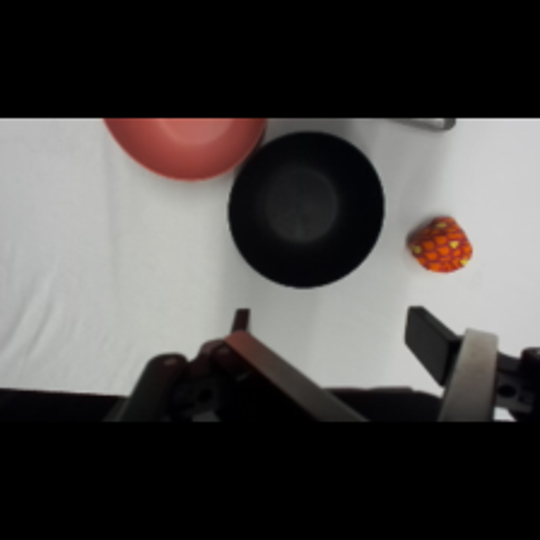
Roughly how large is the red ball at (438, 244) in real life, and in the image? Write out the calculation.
True span ≈ 6.7 cm
Edges: (424, 225), (457, 269)
Span in pixels = √((457 - 424)² + (269 - 225)²) = 55 px
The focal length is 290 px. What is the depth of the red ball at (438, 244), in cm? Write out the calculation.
Distance from the camera = focal length × true span / span in pixels = 290 × 6.7 / 55 = 35.3 cm
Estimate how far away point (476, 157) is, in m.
0.363
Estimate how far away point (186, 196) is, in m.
0.379
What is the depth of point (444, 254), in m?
0.347
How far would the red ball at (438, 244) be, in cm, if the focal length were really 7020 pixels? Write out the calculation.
Distance from the camera = focal length × true span / span in pixels = 7020 × 6.7 / 55 = 855.2 cm
